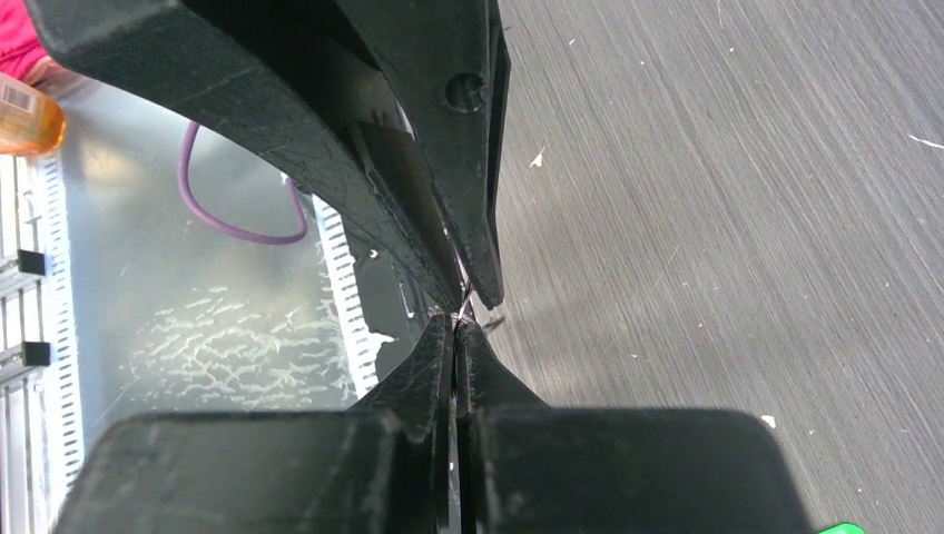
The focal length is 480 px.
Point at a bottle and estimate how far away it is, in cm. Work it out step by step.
Position in the image: (30, 111)
Opposite edges: (32, 88), (32, 155)
Apparent size = 155 - 88 = 67 px
Physical size ≈ 8.1 cm
Distance = focal length * physical size / apparent size = 480 * 8.1 / 67 = 58.0 cm
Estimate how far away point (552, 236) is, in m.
0.42
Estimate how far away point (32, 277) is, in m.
0.58
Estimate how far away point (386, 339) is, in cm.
44.8
